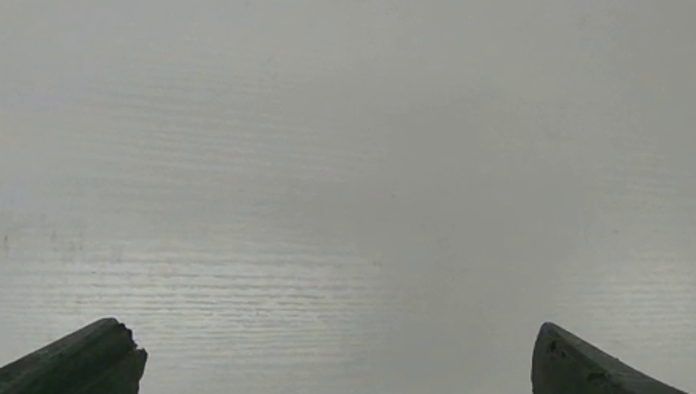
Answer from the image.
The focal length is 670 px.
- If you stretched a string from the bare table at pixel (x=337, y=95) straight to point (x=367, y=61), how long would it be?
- Around 2.4cm.
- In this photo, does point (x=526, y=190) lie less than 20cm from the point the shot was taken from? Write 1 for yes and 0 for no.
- 0
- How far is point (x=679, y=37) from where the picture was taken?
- 36.7cm from the camera.
